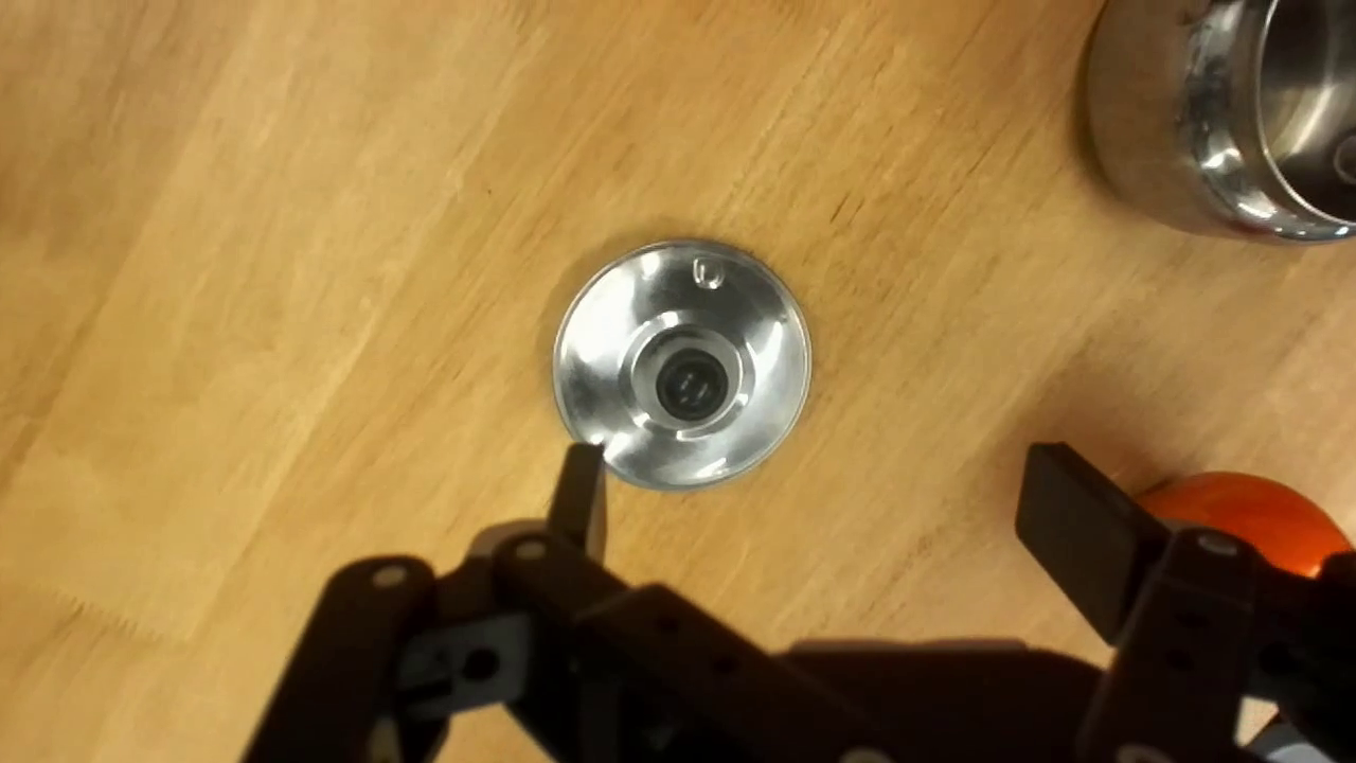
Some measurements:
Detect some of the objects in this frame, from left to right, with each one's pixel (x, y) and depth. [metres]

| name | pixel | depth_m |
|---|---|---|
| round metal lid | [689, 361] | 0.266 |
| stainless steel pot | [1237, 118] | 0.219 |
| orange ball | [1286, 527] | 0.265 |

